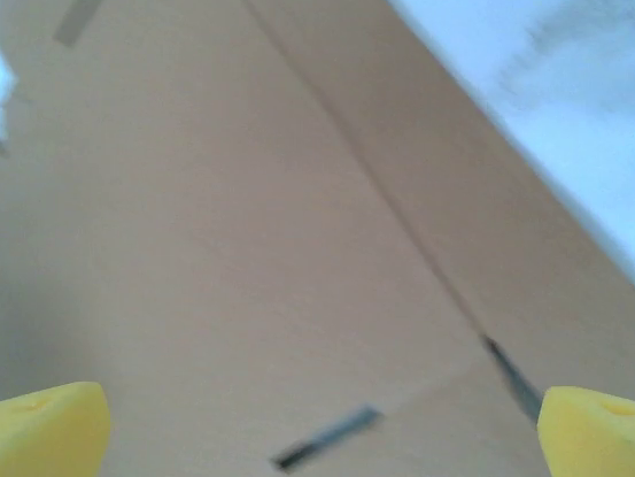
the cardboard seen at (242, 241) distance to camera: 0.22m
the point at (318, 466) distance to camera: 0.20m
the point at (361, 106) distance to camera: 0.19m
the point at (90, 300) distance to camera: 0.29m
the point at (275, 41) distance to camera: 0.21m
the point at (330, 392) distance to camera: 0.20m
